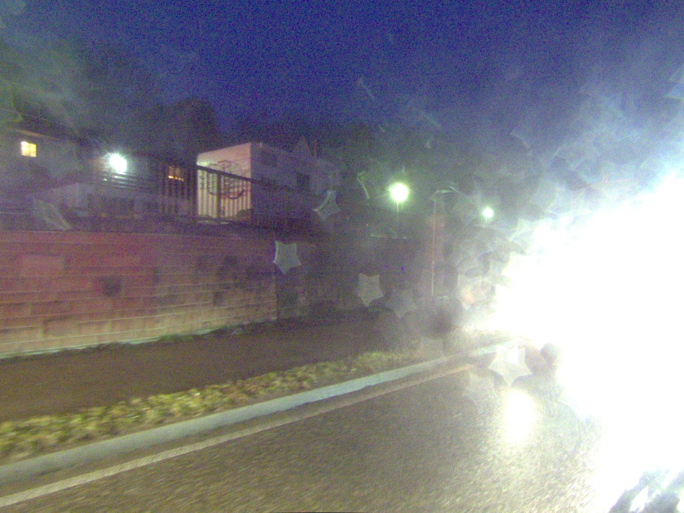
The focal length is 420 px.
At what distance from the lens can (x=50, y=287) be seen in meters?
5.43

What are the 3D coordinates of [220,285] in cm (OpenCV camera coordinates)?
(-219, 50, 754)

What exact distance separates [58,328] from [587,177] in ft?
97.9

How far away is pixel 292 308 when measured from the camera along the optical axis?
9.45 m

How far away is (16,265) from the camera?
5.17m

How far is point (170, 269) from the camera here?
6561mm

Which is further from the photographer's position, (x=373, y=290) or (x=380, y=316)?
(x=373, y=290)

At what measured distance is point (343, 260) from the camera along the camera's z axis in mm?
11813

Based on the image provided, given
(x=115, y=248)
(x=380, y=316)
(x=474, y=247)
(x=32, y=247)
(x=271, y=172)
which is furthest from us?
(x=474, y=247)

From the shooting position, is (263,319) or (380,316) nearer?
(263,319)

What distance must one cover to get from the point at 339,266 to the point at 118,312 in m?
6.45

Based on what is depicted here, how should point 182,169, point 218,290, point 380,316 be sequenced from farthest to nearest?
1. point 380,316
2. point 218,290
3. point 182,169

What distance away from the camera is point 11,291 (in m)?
5.14

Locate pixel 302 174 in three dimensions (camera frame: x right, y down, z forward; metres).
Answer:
(-1.33, -2.63, 14.09)

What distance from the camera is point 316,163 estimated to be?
14.8 metres

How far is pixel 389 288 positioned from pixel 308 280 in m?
4.96

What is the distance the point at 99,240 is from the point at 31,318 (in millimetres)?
1260

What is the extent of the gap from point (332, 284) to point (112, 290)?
6.06 metres

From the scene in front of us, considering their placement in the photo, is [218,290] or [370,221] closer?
[218,290]

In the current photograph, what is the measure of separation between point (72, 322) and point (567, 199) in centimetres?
3111

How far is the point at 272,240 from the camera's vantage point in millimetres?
9000

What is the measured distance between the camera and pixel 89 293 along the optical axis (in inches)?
225

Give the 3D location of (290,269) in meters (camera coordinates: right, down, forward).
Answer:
(-1.18, 0.29, 9.55)
